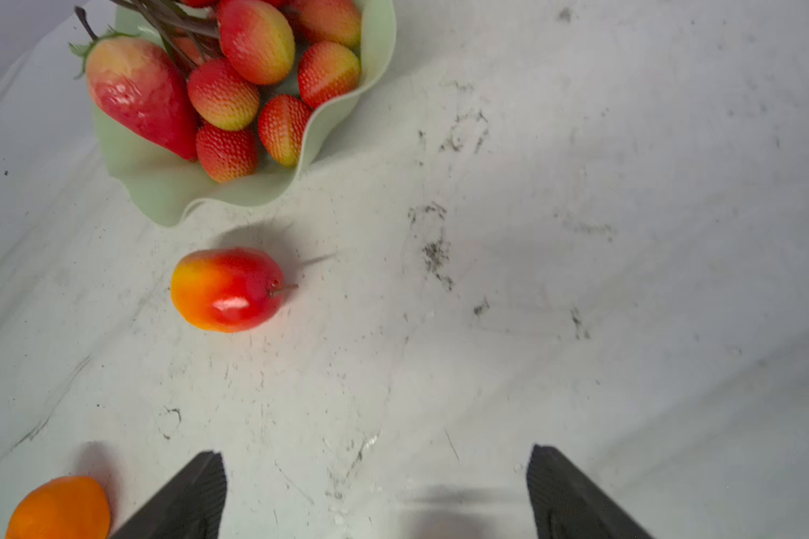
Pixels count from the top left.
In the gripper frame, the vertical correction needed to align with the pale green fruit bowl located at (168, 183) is 0.025 m up.
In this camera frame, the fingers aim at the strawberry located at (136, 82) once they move up.
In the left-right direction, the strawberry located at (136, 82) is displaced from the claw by 0.131 m to the left.
